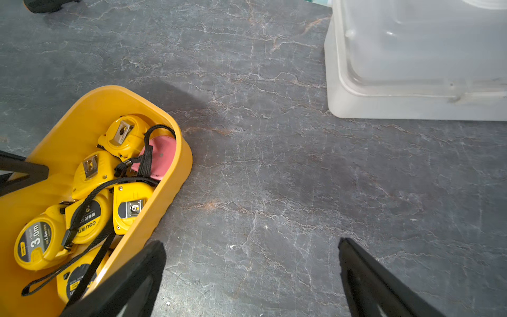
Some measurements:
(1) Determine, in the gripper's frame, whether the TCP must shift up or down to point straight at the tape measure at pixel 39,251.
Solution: Down.
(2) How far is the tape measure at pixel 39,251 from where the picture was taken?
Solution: Approximately 20.4 centimetres.
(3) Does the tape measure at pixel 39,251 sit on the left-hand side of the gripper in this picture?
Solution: yes
